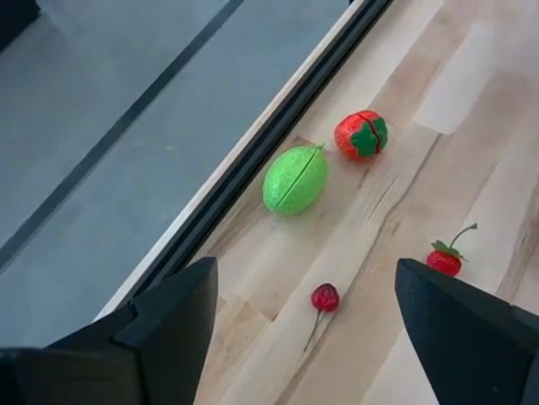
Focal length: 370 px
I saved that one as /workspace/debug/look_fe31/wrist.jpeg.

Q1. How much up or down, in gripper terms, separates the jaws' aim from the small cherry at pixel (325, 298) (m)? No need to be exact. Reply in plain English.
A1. Shift 0.11 metres down to line up.

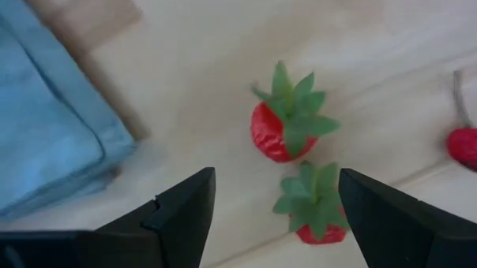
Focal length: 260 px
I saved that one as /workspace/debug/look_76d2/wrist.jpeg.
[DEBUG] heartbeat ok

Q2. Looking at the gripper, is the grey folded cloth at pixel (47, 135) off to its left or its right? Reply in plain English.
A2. left

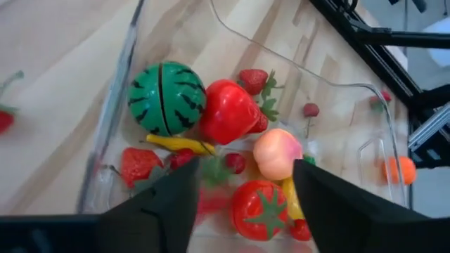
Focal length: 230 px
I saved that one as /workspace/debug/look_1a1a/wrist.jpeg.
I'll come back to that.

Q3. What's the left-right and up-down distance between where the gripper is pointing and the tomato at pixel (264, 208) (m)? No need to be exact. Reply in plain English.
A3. Move the gripper 0.02 metres to the right and 0.07 metres down.

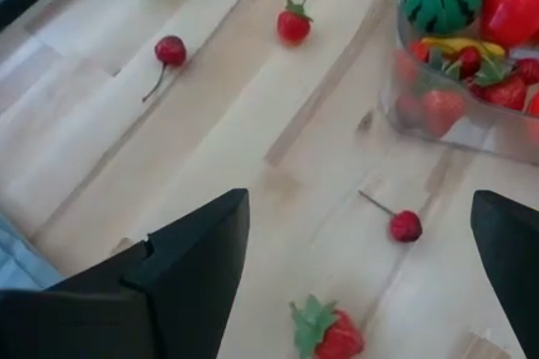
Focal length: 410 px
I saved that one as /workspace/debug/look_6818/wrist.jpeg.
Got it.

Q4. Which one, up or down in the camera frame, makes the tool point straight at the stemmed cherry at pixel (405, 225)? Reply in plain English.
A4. Down, in the image.

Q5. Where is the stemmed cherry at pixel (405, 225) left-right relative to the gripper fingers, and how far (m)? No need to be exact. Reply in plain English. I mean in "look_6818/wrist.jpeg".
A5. 0.04 metres to the right, roughly.

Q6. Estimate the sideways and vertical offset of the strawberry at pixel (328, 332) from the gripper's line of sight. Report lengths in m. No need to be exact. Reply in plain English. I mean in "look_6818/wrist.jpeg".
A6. 0.01 metres to the left and 0.14 metres down in the gripper's own frame.

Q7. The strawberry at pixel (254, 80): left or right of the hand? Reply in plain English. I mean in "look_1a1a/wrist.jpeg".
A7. Right, that's it.

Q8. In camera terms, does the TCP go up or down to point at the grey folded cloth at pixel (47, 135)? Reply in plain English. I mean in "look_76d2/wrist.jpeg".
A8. Needs to go up.

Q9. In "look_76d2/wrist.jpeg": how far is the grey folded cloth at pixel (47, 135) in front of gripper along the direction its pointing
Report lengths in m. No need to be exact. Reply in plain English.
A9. About 0.02 metres, forward only.

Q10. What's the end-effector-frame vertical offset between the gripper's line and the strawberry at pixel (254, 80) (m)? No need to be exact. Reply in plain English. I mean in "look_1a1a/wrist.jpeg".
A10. Move 0.02 metres up.

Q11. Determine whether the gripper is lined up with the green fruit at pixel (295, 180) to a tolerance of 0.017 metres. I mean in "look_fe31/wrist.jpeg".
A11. No.

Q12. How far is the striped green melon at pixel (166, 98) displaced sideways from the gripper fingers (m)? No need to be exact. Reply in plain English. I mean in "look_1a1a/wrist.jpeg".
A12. It comes to 0.05 metres to the left.

